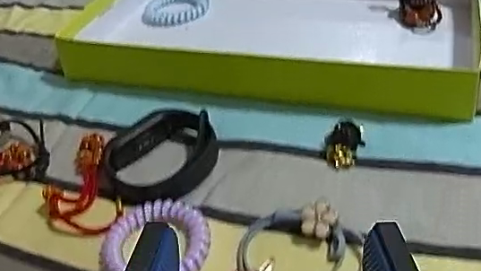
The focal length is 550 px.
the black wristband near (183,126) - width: 6.4 cm
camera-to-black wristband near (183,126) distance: 31.2 cm
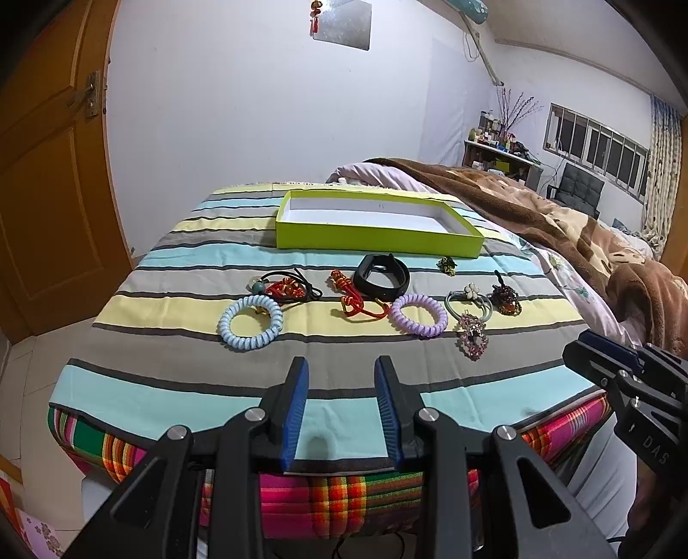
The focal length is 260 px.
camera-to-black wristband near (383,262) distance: 29.2 cm
